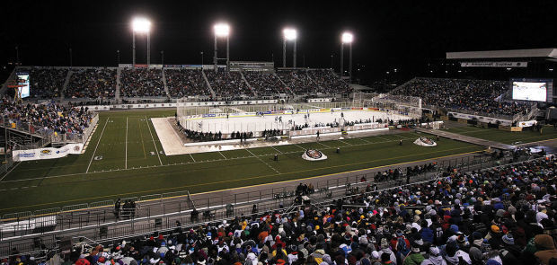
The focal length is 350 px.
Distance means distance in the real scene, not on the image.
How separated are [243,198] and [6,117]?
82.0 feet

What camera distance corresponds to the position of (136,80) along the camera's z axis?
72.6m

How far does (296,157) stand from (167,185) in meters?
12.6

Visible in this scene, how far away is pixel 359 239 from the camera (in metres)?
9.42

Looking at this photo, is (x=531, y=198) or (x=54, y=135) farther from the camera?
(x=54, y=135)

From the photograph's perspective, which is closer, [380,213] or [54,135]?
[380,213]

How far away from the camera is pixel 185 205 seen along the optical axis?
68.0 ft

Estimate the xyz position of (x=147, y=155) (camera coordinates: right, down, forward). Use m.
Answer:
(-12.12, 2.17, 32.47)

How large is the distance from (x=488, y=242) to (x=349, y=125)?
37.9 meters

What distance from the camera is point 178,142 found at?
37812 mm

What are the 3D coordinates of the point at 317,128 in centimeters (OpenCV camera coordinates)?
(476, -44, 4266)

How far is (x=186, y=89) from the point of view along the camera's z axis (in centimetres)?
7319

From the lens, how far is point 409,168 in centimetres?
2477

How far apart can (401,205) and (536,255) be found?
745 cm

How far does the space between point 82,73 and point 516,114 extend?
77.5m

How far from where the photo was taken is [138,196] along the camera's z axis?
2244 cm

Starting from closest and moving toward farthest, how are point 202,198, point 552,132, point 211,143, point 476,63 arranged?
point 202,198 → point 211,143 → point 552,132 → point 476,63

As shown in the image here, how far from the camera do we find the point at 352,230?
431 inches

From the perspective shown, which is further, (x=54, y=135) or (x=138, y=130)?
(x=138, y=130)

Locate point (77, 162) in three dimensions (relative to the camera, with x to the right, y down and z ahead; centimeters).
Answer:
(-1713, 253, 2988)

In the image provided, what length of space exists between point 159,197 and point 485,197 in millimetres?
17972

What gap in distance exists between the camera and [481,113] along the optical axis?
54188 millimetres

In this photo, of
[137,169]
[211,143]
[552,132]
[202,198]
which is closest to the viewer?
[202,198]
